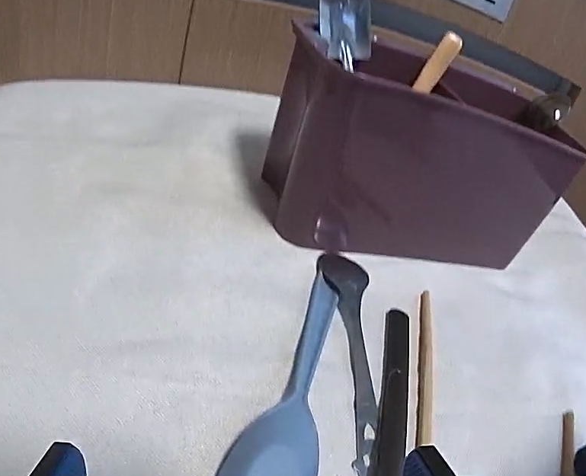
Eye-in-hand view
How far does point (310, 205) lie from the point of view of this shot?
Its depth is about 24.4 cm.
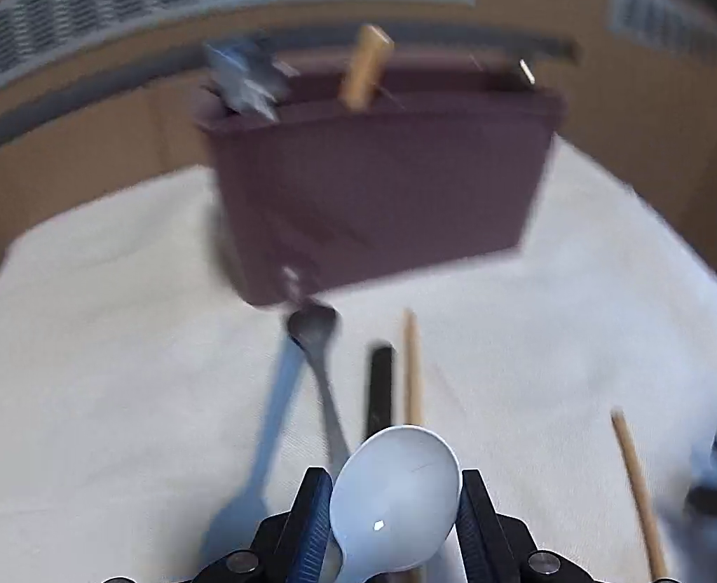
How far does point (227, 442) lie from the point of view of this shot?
Its depth is about 17.0 cm.
